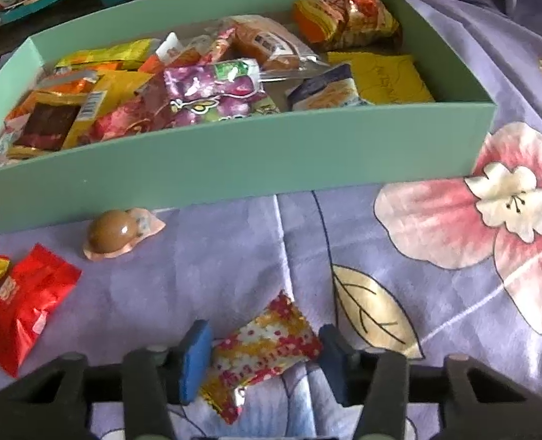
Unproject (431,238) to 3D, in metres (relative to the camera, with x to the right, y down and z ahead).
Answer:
(0.087, 0.009, 0.195)

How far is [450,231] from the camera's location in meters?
0.20

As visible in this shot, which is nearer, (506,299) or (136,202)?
(506,299)

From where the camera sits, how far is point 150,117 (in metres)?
0.22

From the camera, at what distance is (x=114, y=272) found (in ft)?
0.65

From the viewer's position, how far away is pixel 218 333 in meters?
0.17

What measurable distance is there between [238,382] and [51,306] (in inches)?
4.68

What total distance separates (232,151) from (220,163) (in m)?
0.01

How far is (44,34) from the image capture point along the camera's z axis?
0.33 meters

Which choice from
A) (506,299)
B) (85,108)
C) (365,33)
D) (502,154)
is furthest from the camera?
(365,33)

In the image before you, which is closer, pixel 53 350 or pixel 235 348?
pixel 235 348

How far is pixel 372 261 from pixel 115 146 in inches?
5.68

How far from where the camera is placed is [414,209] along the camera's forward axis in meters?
0.21

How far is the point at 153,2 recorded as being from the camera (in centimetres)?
32.9

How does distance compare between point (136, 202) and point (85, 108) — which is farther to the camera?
point (85, 108)

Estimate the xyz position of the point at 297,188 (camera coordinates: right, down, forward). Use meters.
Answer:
(0.016, -0.018, 0.221)

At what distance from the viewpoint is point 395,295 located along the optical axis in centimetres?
17.6

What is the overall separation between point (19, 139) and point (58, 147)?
0.04 meters

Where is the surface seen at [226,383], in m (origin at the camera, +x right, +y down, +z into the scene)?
(-0.018, 0.064, 0.140)

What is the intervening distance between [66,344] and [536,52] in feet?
1.62

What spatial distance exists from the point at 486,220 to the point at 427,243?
44 mm

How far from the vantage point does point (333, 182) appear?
0.718 feet

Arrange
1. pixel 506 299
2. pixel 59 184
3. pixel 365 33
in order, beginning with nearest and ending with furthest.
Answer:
1. pixel 506 299
2. pixel 59 184
3. pixel 365 33
